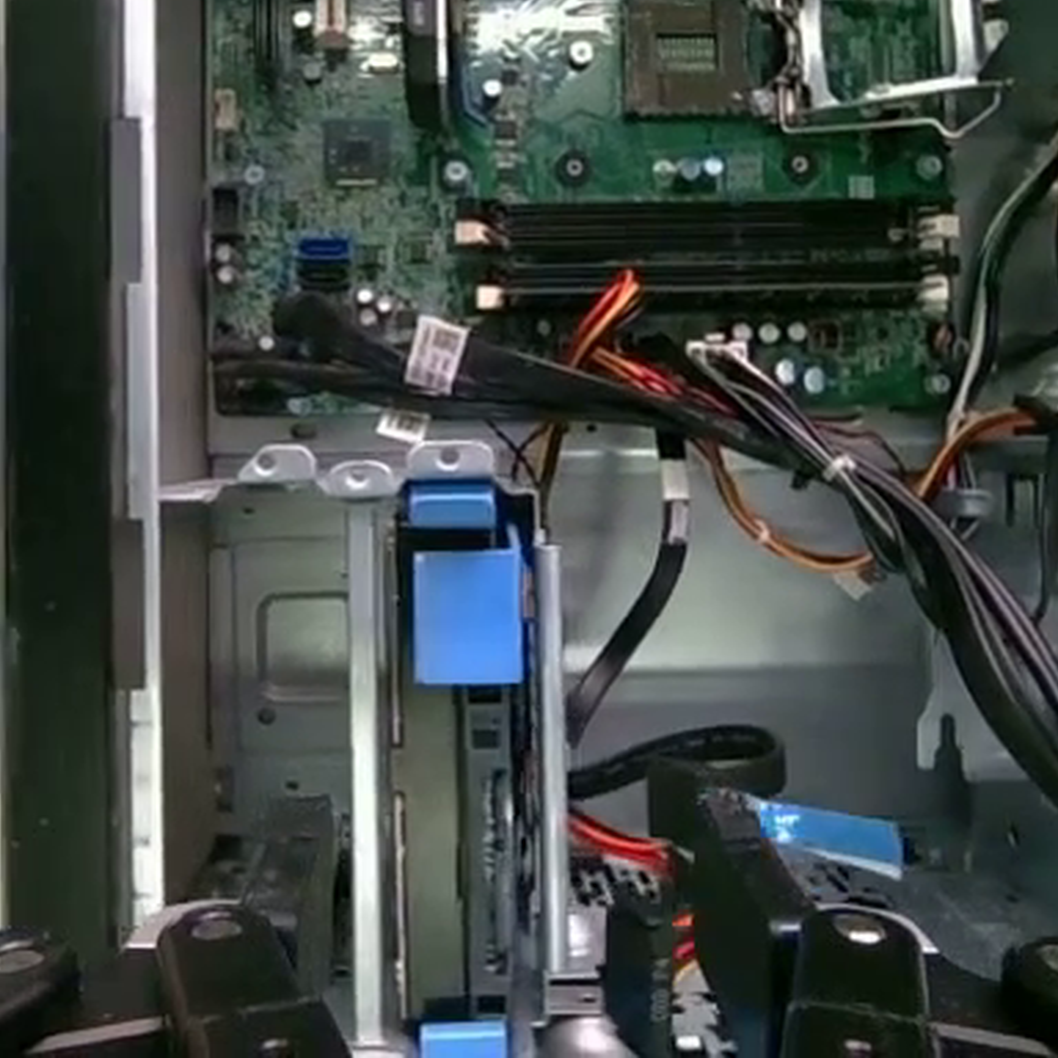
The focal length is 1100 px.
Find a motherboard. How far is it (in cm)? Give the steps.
Pixel: (502, 45)
Opposite edges: (213, 71), (946, 71)
Size in pixels = 946 − 213 = 733 px
True size ≈ 23.7 cm
Distance = focal length × true size ÷ size in pixels = 1100 × 23.7 ÷ 733 = 35.6 cm
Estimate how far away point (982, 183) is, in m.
0.37
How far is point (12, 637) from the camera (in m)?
0.20
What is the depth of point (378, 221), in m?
0.36
